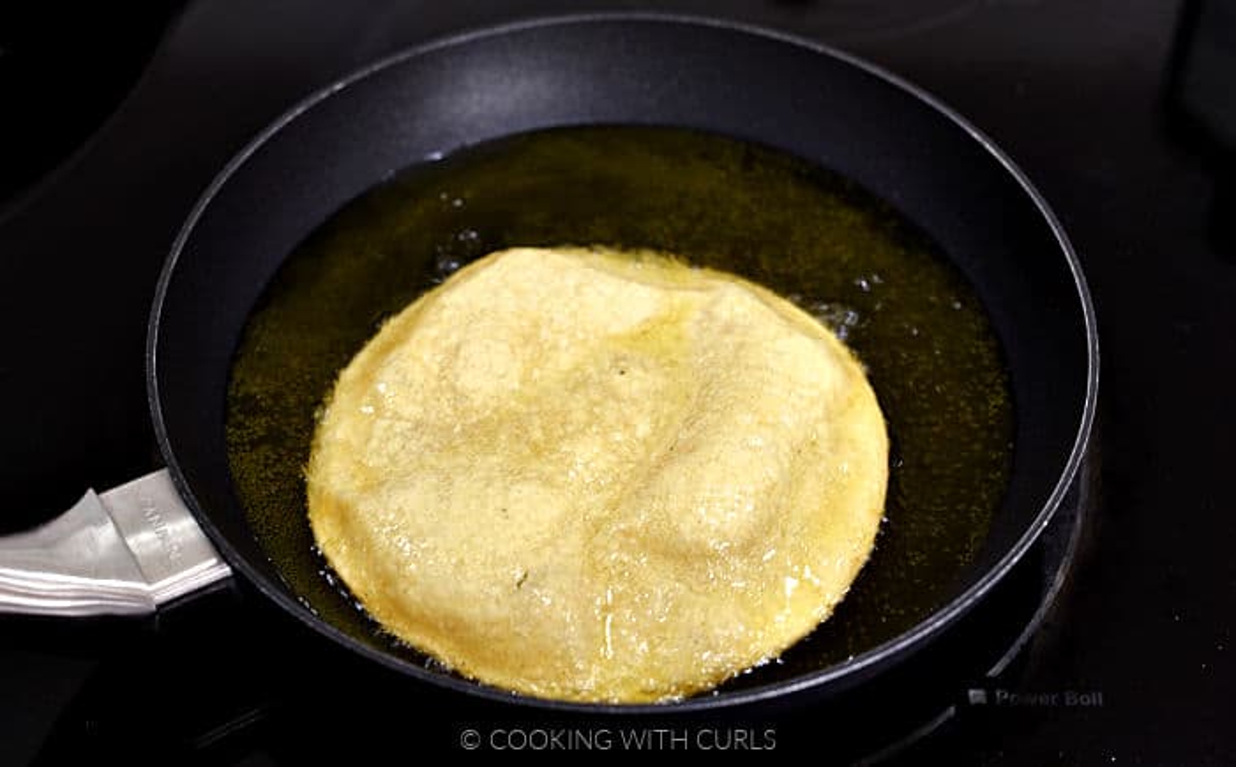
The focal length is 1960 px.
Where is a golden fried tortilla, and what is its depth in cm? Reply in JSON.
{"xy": [599, 476], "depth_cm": 54.9}
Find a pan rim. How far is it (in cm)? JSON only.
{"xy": [689, 704], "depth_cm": 47.0}
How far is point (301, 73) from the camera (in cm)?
70.4
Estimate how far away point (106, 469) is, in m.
0.58
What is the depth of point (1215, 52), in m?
0.71
